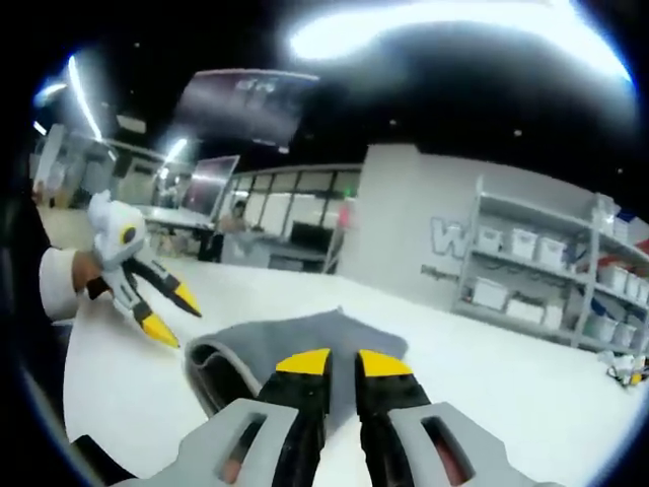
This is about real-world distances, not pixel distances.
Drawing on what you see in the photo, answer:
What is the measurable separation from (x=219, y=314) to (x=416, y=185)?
9.876 feet

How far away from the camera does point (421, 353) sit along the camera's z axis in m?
0.39

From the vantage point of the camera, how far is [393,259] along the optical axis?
9.318 feet

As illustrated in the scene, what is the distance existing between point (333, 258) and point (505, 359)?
2794 millimetres

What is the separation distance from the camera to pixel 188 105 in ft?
1.86

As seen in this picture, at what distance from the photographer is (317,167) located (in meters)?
4.36

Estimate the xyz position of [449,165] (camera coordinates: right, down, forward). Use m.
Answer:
(1.575, -1.228, 2.599)

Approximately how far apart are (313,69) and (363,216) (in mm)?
2128

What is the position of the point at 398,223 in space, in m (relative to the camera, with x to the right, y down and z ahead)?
(0.806, -0.389, 2.852)

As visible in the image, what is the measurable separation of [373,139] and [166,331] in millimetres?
3600

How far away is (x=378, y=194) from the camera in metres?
2.99

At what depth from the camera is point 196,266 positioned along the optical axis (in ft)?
1.83

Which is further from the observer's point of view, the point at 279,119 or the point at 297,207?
the point at 297,207

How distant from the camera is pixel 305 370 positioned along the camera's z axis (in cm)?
8.3

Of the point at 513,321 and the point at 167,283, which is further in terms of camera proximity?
the point at 513,321

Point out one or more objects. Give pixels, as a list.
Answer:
- towel [304, 340]

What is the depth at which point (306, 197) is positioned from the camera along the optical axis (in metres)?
4.52

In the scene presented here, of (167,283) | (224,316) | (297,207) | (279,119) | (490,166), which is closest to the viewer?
(167,283)
